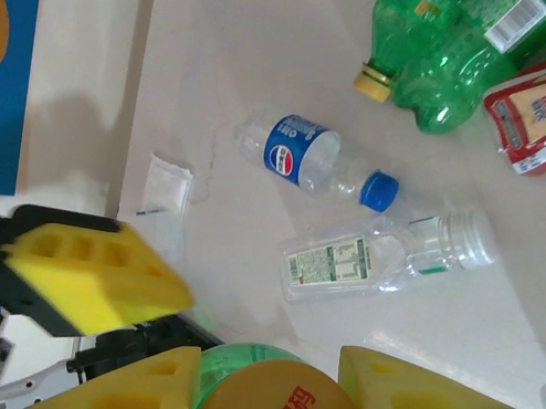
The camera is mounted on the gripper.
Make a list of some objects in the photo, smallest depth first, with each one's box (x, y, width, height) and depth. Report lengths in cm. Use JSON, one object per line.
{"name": "clear plastic bottle", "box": [281, 210, 215, 92], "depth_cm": 31.4}
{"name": "clear plastic bottle", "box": [235, 106, 164, 106], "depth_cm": 35.3}

